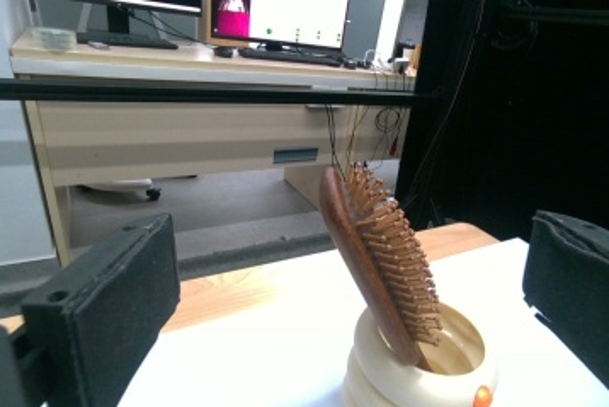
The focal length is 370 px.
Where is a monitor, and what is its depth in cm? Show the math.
Location: (296, 22)
Endpoints: (211, 25), (346, 25)
Span in the image = 346 - 211 = 135 px
True span ≈ 61.4 cm
Distance = focal length × true span / span in the image = 370 × 61.4 / 135 = 168.3 cm
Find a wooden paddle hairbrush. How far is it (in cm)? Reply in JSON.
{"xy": [373, 234], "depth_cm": 19.4}
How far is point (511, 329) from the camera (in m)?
0.424
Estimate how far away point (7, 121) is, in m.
1.027
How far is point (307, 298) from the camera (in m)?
0.430
